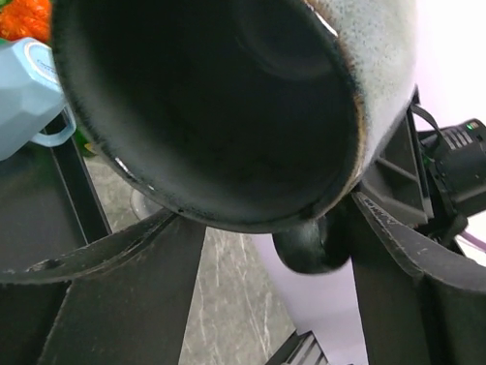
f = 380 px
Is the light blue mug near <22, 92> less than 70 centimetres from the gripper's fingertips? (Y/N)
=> Y
